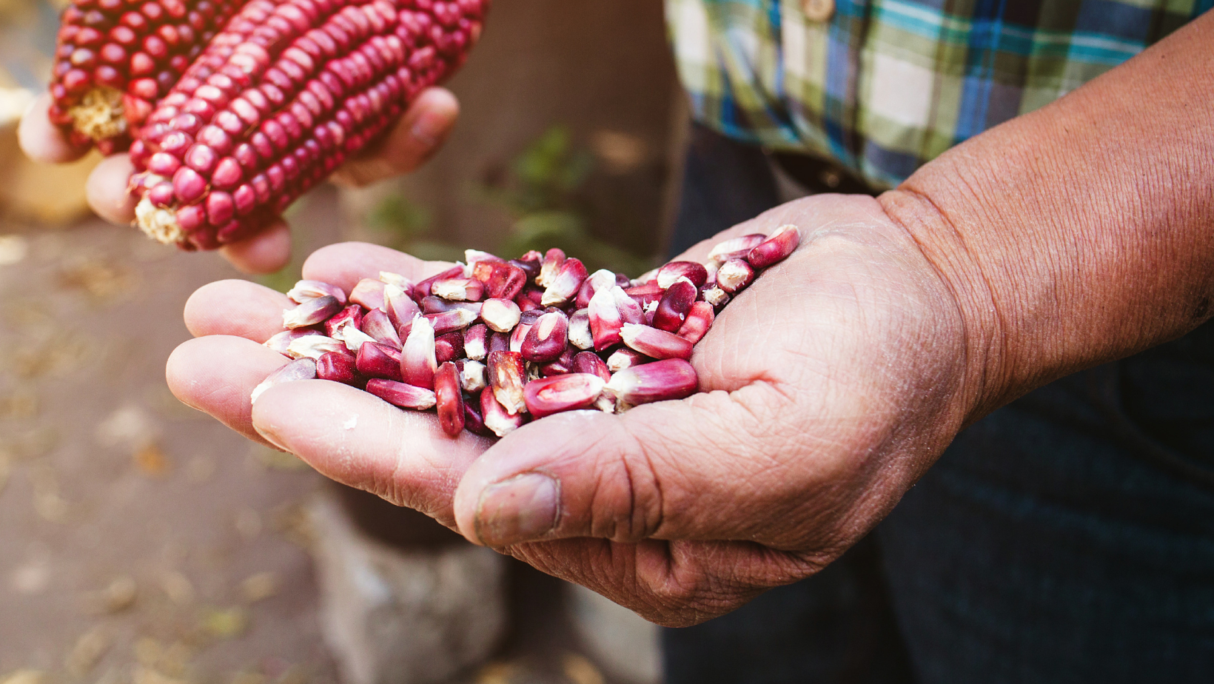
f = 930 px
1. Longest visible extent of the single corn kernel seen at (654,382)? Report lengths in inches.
0.7
